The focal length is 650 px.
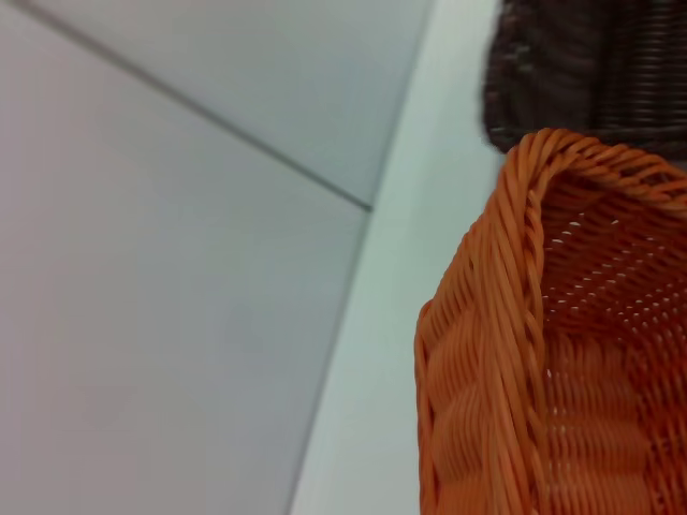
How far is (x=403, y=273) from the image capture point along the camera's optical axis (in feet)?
1.900

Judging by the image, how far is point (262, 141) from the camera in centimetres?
59.7

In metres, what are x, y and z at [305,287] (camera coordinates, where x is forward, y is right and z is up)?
(0.645, -0.031, -0.026)

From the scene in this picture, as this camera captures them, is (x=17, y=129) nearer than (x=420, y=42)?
Yes

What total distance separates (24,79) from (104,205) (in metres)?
0.107

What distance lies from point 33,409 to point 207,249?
0.613ft

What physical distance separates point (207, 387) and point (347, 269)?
18.3 centimetres

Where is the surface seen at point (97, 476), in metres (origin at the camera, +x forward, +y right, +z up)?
(0.536, -0.194, -0.176)

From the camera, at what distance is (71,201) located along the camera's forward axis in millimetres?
512

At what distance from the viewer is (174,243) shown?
56.4 cm

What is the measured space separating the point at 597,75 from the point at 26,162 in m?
0.418

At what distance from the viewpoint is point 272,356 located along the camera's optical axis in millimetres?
632

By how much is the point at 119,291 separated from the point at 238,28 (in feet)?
0.812

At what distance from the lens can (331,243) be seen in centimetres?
65.5

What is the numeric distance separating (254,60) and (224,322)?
0.236 meters

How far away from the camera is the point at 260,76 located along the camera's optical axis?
0.582 meters

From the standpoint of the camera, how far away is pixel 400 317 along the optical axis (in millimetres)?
564

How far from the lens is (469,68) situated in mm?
594

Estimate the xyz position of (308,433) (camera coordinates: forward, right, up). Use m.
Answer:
(0.654, -0.028, -0.174)
